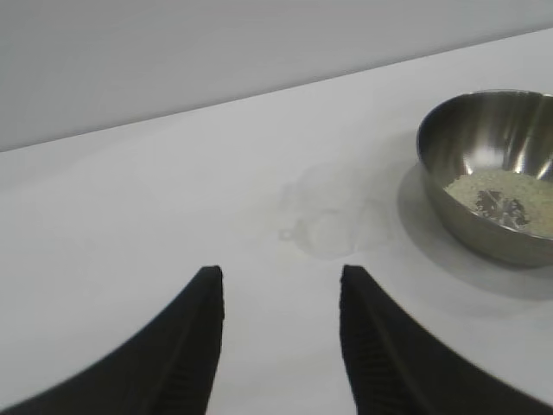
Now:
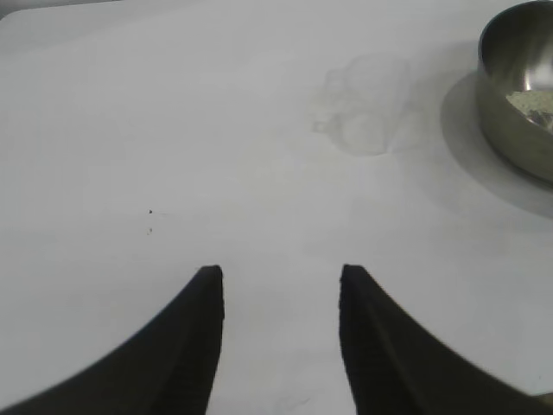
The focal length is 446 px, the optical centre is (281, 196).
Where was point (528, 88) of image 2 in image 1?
[470, 172]
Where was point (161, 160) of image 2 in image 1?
[132, 296]
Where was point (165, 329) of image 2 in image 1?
on the gripper
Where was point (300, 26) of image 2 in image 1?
[253, 140]
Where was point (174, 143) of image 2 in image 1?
[144, 275]
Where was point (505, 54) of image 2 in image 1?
[444, 144]
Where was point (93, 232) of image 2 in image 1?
hidden
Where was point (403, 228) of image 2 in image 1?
hidden
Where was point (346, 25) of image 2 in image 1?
[296, 133]
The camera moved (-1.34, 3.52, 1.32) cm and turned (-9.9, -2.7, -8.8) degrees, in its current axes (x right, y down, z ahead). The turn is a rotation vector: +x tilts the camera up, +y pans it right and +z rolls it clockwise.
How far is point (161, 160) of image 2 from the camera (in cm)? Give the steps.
Match in image 1: (132, 296)
Lens distortion: small
With the camera's turn undone = (132, 296) rotated by (9.9, 2.7, 8.8) degrees = (150, 195)
Disparity in y = 195 − 160 = 35 px
Pixels from centre = 195 − 196 = -1 px
Depth = (focal length × move down − pixels from centre × move ahead) ÷ disparity = (446 × 3.52 − (-1) × 1.32) ÷ 35 = (1569.92 − (-1.32)) ÷ 35 = 1571.24 ÷ 35 = 44.9 cm
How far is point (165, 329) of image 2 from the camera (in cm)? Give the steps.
Match in image 1: it moves with the camera, so can't triangulate
Estimated depth ≈ 8.7 cm
